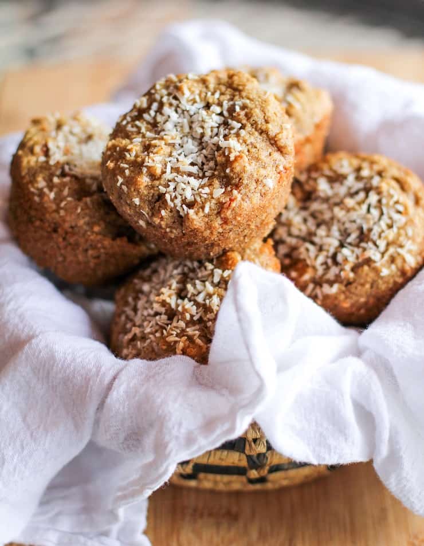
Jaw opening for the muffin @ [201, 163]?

2.7 inches

